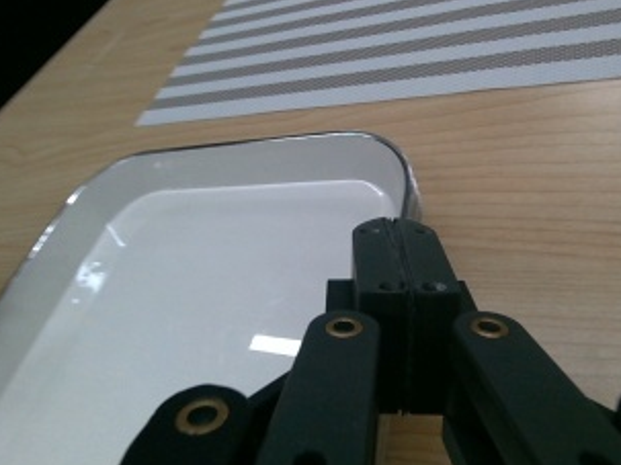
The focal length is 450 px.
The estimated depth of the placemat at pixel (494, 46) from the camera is 20.3 centimeters.
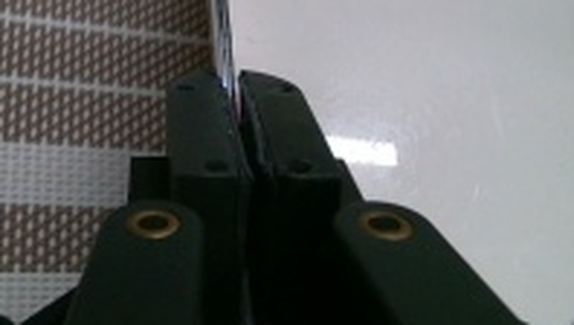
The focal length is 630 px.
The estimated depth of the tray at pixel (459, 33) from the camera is 17.3 centimeters.
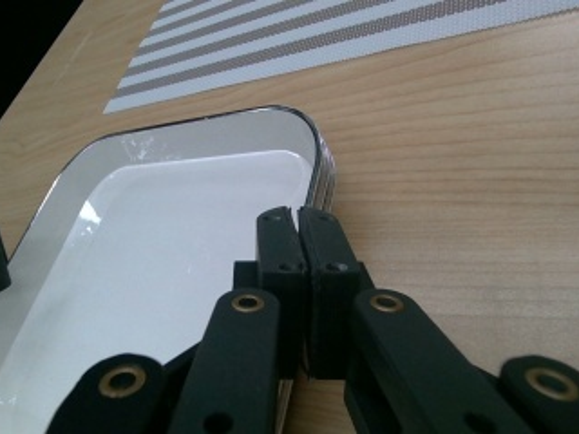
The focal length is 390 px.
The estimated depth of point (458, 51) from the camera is 16.9 centimeters.
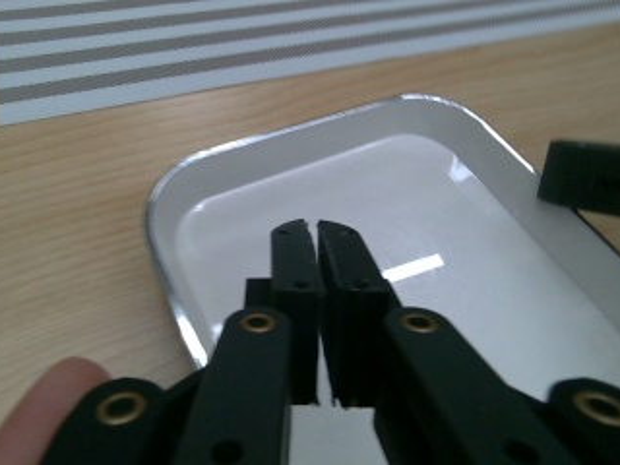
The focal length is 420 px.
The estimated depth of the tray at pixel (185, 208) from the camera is 16.6 centimeters.
